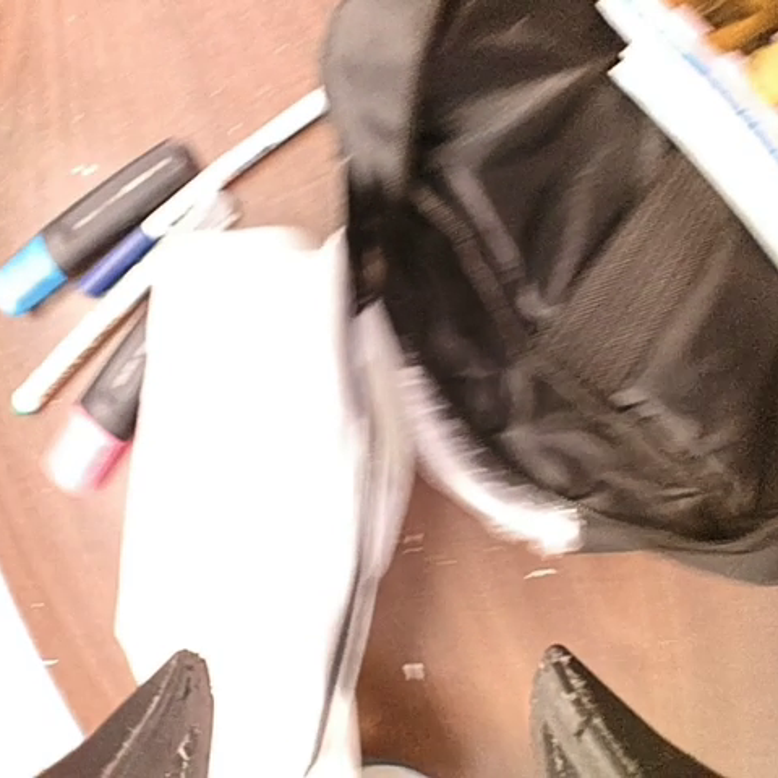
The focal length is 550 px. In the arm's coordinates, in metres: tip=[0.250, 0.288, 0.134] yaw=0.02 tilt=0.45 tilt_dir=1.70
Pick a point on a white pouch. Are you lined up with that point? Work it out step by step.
White pouch: pixel (240, 487)
Going straight down, the gripper lands at: (385, 532)
Offset right in the image: about -0.031 m
Offset up in the image: about 0.032 m
Image right, in the arm's axes = (cos(yaw), sin(yaw)) = (cos(0.02), sin(0.02)) = (1.000, 0.020)
Image up, in the arm's axes = (-sin(yaw), cos(yaw)) = (-0.020, 1.000)
Move = offset right * image right + offset up * image up = -0.031 * (1.000, 0.020) + 0.032 * (-0.020, 1.000) = (-0.032, 0.031) m
New position = tip + move = (0.250, 0.288) + (-0.032, 0.031) = (0.218, 0.319) m
Distance to move = sqrt((-0.032)^2 + 0.031^2) = 0.045 m
Lined up (within 0.02 m)? 0.045 >= 0.02, so no
